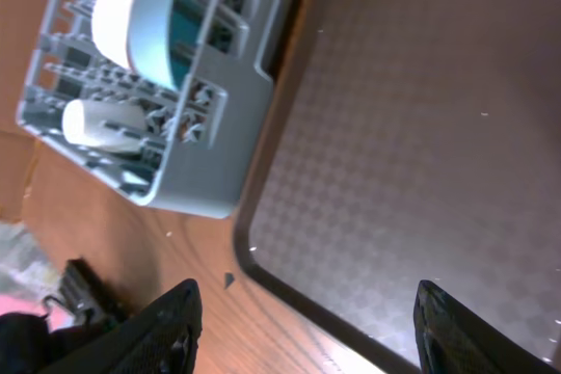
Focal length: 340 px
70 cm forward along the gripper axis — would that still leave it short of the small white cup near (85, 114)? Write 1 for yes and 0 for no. 0
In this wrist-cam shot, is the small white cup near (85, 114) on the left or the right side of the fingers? Left.
